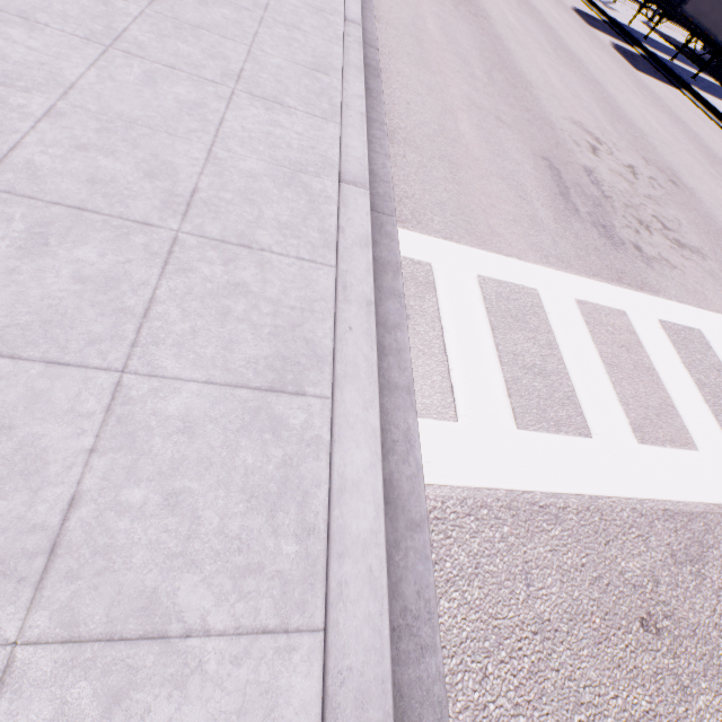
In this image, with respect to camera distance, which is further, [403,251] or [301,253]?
[403,251]

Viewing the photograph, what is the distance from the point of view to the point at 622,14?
23797mm

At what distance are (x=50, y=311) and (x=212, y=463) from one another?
1.35 metres

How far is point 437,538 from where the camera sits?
7.97 feet

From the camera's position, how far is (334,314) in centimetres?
282

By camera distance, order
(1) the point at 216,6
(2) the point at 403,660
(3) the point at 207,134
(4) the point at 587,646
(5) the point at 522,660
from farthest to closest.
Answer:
(1) the point at 216,6
(3) the point at 207,134
(4) the point at 587,646
(5) the point at 522,660
(2) the point at 403,660

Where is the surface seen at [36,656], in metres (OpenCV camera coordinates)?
(-1.29, 1.17, 1.43)

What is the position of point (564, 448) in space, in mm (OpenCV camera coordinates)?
(1796, 771, 3184)

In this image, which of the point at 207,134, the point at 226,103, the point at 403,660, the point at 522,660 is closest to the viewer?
the point at 403,660

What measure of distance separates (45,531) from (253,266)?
2.01m

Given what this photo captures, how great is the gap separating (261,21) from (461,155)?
3529 millimetres

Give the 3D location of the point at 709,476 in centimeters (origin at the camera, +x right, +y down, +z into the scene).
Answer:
(344, 114, 357)

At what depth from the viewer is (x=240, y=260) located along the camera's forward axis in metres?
2.82

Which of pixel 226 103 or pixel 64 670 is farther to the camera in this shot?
pixel 226 103

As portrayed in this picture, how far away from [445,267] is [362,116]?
240 cm

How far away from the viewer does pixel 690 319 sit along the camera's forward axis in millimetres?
5152

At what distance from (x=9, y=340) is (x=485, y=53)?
1177cm

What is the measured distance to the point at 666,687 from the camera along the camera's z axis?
2.38 metres

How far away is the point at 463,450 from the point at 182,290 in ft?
7.87

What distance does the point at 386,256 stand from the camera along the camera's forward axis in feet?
12.1

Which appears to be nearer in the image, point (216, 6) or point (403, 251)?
point (403, 251)

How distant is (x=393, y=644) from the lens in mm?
1980

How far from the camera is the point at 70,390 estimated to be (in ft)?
6.45
